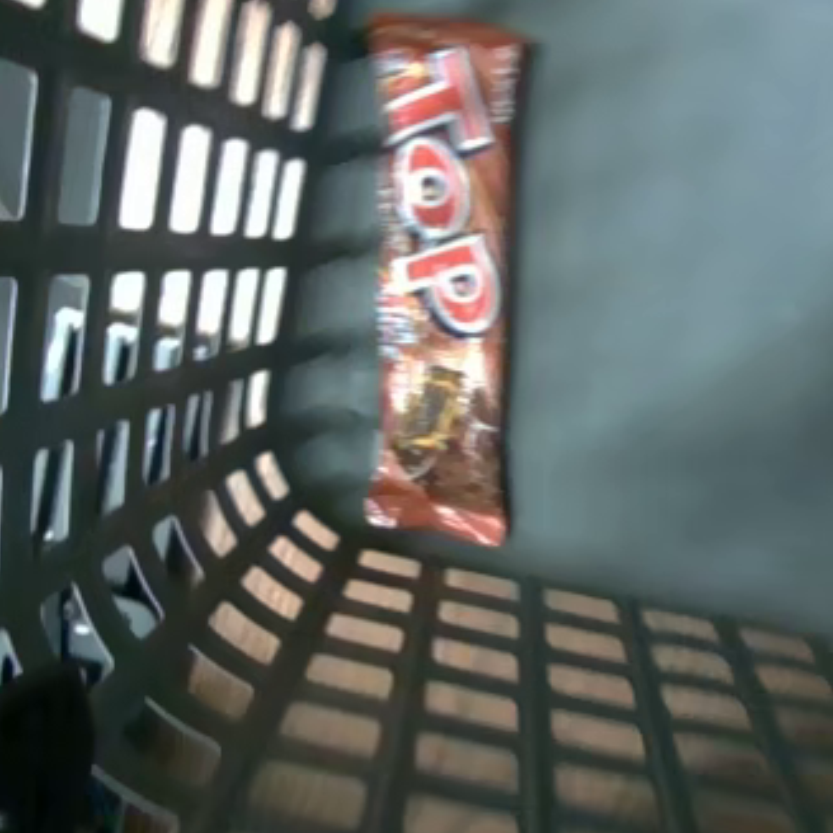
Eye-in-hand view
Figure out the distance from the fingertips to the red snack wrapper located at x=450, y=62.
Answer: 22.0 cm.
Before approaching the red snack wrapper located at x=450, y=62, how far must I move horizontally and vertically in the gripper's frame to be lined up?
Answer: Left 0.7 cm and up 5.9 cm.
